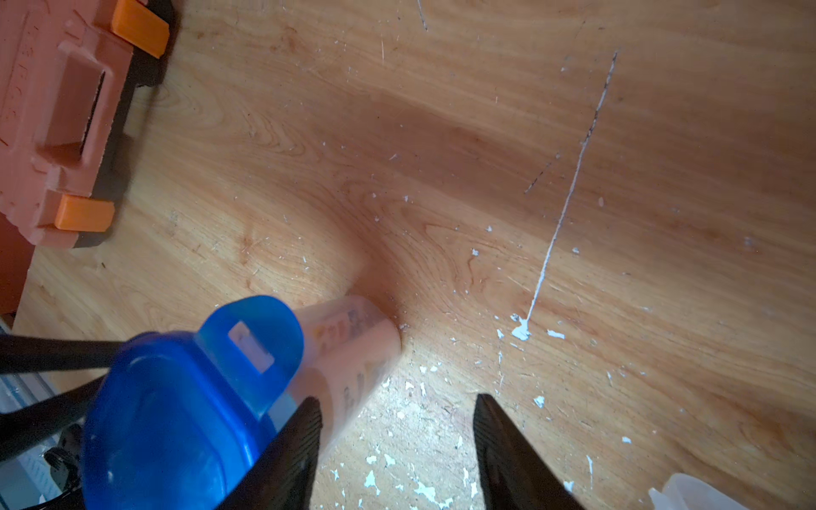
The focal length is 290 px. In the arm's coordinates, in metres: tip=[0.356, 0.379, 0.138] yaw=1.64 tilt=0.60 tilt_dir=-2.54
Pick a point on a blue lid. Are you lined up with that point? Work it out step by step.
Blue lid: pixel (211, 422)
Where the gripper would land if it went straight down: (454, 331)
Error right in the picture: about -0.064 m
Error up in the picture: about -0.007 m
Picture right, in the arm's axes = (cos(yaw), sin(yaw)) = (cos(1.64), sin(1.64)) = (-0.069, 0.998)
Picture up, in the arm's axes = (-sin(yaw), cos(yaw)) = (-0.998, -0.069)
Move = error right * picture right + error up * picture up = -0.064 * (-0.069, 0.998) + (-0.007) * (-0.998, -0.069) = (0.011, -0.063) m
Target = tip + move = (0.356, 0.379) + (0.011, -0.063) = (0.367, 0.316) m
Distance to move = sqrt(0.011^2 + (-0.063)^2) = 0.064 m
Lined up (within 0.02 m)? 0.064 >= 0.02, so no
